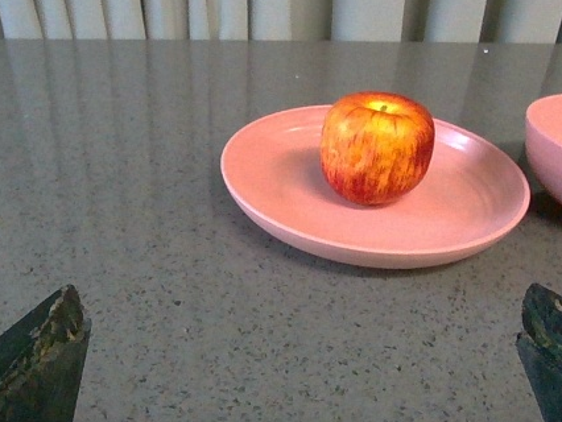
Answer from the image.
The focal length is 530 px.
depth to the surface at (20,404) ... 7.5 cm
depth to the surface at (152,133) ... 44.0 cm
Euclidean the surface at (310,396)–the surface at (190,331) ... 6.4 cm
